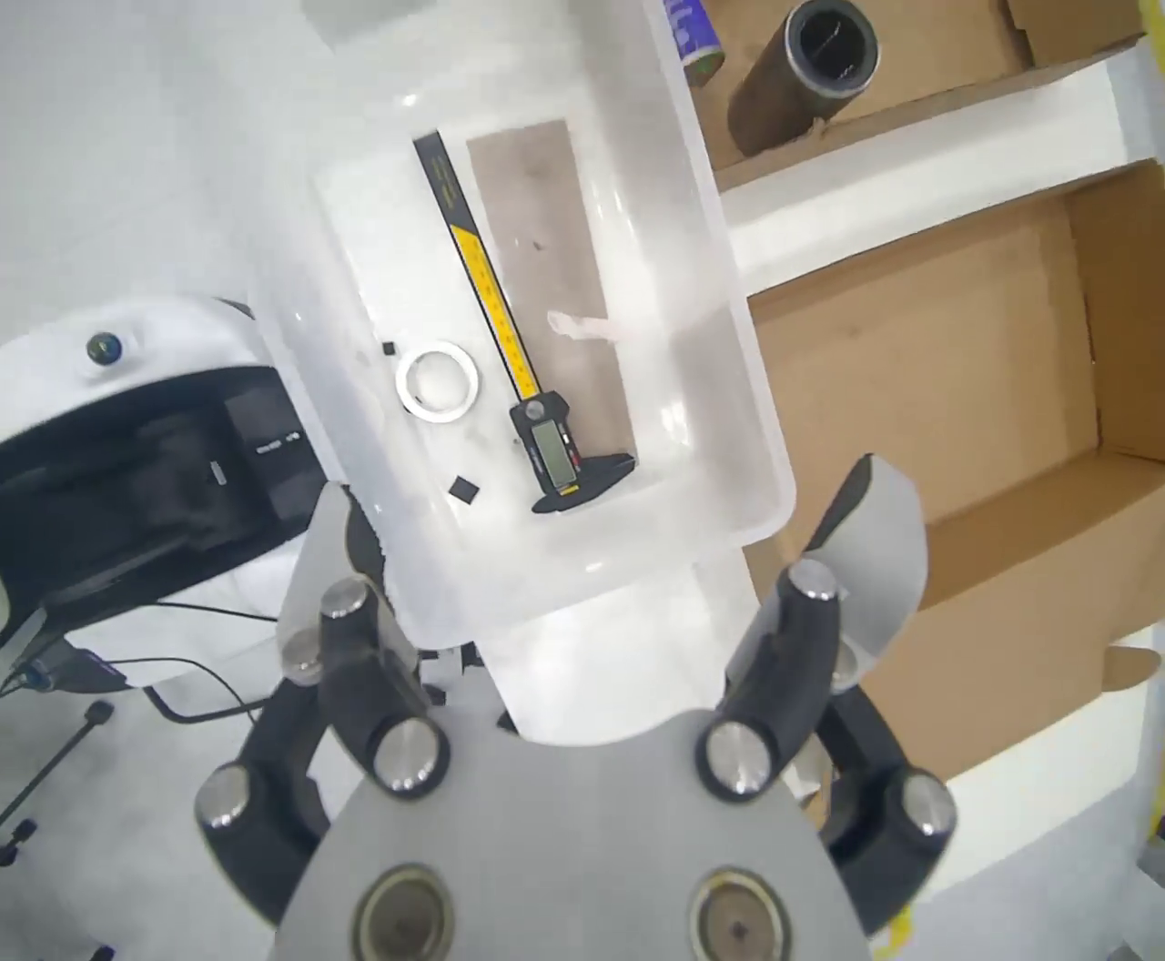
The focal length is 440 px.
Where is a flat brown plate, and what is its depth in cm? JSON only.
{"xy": [546, 257], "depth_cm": 26.3}
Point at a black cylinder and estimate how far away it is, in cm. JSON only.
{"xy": [801, 74], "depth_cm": 19.2}
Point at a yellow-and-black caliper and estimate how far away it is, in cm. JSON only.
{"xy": [508, 362], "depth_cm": 26.6}
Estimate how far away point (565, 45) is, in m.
0.241
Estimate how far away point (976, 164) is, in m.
0.273
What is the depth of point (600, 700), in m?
0.326
